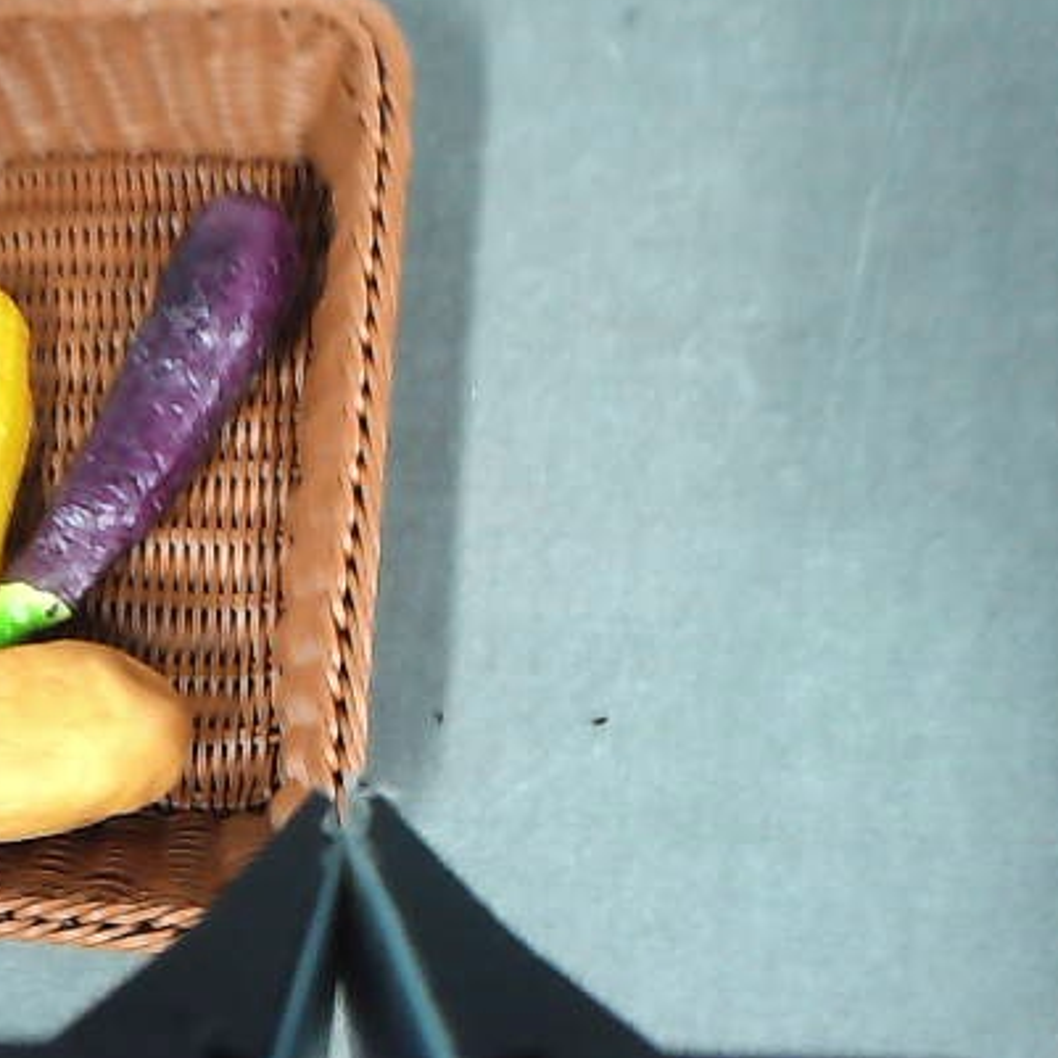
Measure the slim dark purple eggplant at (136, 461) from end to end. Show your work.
True span ≈ 14.9 cm
Edges: (47, 630), (272, 206)
Span in pixels = √((272 - 47)² + (630 - 206)²) = 480 px
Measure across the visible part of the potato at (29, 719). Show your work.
True span ≈ 5.4 cm
Edges: (12, 650), (58, 832)
Span in pixels = √((58 - 12)² + (832 - 650)²) = 188 px
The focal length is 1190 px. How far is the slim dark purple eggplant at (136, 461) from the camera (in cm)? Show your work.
Distance from the camera = focal length × true span / span in pixels = 1190 × 14.9 / 480 = 36.9 cm
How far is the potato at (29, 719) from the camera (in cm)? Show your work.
Distance from the camera = focal length × true span / span in pixels = 1190 × 5.4 / 188 = 34.2 cm
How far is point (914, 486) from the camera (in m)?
0.392
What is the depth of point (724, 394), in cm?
40.1
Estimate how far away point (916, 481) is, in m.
0.392
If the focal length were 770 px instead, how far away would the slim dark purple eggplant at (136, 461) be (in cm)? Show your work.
Distance from the camera = focal length × true span / span in pixels = 770 × 14.9 / 480 = 23.9 cm
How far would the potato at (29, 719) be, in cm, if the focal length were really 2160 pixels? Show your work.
Distance from the camera = focal length × true span / span in pixels = 2160 × 5.4 / 188 = 62.0 cm
